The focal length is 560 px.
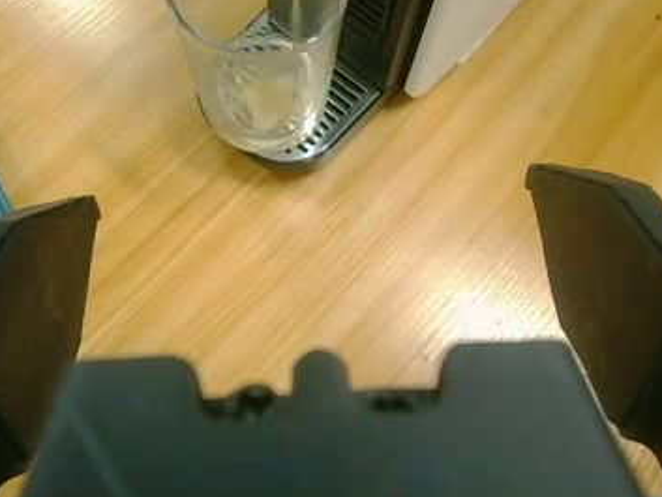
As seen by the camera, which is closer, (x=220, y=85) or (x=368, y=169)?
(x=220, y=85)

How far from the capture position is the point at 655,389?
8.3 centimetres

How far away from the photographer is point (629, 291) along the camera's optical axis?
0.087 m

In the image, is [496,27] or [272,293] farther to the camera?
[496,27]

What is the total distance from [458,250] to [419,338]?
0.175 ft

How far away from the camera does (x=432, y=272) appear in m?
0.297

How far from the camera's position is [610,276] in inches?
3.65

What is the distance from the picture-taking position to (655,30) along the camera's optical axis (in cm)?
36.3

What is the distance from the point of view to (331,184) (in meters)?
0.308

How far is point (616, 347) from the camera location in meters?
0.090

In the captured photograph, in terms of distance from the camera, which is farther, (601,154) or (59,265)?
(601,154)

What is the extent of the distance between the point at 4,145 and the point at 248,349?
6.94 inches

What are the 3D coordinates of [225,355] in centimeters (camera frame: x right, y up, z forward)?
(-5.2, -5.3, 27.3)

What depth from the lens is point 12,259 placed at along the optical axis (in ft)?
0.280

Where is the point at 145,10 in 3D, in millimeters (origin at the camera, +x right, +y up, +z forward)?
(-114, 146, 333)

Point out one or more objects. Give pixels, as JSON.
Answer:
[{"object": "clear glass tumbler", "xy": [255, 23]}]

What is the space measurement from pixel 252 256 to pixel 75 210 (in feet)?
0.603

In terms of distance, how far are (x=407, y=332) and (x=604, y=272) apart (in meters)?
0.196
